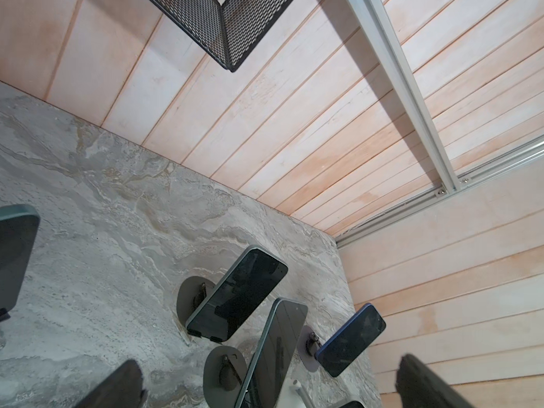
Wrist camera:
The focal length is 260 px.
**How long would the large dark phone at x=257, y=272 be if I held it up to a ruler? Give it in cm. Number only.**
14.5

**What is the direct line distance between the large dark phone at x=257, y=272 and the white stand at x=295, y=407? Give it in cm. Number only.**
28.8

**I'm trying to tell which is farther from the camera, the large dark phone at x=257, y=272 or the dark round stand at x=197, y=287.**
dark round stand

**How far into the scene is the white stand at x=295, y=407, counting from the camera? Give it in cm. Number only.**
46.4

